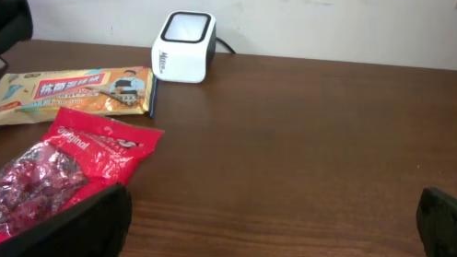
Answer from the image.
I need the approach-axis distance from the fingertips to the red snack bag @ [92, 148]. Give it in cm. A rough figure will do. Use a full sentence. The gripper's remaining advance to be level with the red snack bag @ [92, 148] is 16 centimeters.
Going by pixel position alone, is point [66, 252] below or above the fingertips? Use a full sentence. Point [66, 252] appears below the fingertips in the picture.
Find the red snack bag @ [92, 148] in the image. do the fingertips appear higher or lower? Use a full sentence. The fingertips are lower in the image.
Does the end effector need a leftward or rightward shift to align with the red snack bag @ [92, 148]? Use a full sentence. The red snack bag @ [92, 148] is positioned to the gripper's left.
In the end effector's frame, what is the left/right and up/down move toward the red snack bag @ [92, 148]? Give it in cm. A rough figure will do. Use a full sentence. The in-plane displacement from the gripper axis to the red snack bag @ [92, 148] amounts to 17 centimeters to the left and 10 centimeters down.
